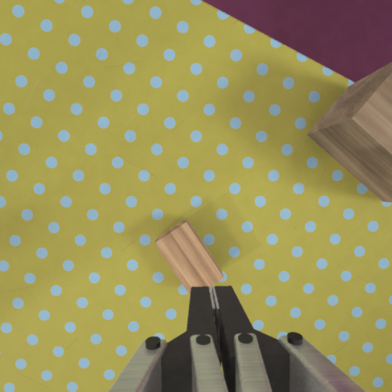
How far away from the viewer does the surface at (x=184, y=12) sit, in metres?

0.219 m

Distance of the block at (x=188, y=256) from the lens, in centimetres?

21.1 cm

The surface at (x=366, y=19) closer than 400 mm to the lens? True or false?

false

